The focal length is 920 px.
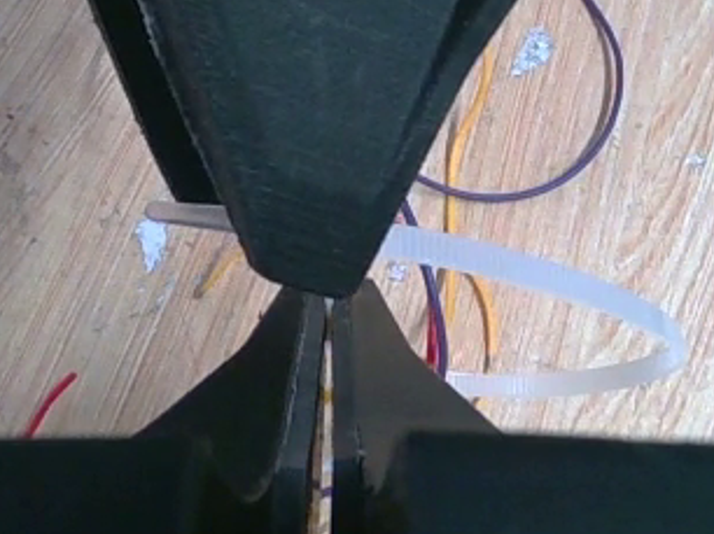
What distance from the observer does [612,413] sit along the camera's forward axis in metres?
0.23

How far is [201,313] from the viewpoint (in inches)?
8.99

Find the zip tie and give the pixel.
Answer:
(533, 273)

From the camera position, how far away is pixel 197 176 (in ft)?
0.39

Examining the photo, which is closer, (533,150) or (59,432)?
(59,432)

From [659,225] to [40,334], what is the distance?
0.526 feet

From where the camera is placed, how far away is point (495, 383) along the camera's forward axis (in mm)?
227

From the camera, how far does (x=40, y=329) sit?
0.23m

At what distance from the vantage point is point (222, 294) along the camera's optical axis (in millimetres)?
230

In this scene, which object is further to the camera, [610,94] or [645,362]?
[610,94]

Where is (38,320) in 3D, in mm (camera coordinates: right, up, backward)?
(-79, -13, -226)

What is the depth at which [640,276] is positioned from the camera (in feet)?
0.78

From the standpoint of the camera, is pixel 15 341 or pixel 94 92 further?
pixel 94 92

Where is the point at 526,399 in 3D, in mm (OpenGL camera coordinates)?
(41, -32, -226)

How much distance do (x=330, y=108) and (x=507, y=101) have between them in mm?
176

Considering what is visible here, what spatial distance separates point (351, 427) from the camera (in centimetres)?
8.5

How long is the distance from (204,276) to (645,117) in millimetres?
126

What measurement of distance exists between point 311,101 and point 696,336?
17.9 cm
